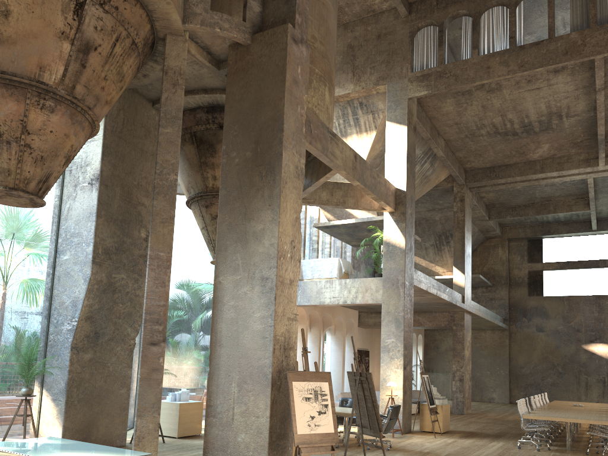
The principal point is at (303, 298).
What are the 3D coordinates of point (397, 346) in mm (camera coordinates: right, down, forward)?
(2368, 1213, 13212)

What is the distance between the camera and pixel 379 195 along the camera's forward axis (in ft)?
41.8

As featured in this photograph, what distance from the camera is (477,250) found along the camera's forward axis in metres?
28.8

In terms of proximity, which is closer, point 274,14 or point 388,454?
point 274,14

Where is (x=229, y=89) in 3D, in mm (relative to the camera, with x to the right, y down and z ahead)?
(-1128, -3167, 7900)

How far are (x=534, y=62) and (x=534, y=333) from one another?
58.1 feet

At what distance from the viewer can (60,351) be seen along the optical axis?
8761 mm

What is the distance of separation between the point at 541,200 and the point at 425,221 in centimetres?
519

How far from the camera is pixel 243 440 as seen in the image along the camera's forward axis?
6962 mm

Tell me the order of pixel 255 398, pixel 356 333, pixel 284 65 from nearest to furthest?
1. pixel 255 398
2. pixel 284 65
3. pixel 356 333

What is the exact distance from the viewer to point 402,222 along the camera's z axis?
1356 centimetres

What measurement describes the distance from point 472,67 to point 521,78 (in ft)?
5.31

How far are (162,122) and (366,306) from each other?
13.0 meters

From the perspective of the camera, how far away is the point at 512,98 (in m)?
14.9

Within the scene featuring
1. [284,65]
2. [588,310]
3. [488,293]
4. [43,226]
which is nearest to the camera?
[284,65]

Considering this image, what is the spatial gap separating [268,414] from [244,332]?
117 centimetres

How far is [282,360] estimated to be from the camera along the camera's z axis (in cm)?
709

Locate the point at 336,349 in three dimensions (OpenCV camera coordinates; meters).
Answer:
(1.26, 1.95, 19.99)

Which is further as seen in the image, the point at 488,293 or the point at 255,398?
the point at 488,293

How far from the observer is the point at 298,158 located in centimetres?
763

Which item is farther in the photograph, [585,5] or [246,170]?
[585,5]

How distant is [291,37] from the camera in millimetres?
7539

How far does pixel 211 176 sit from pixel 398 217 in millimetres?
5504
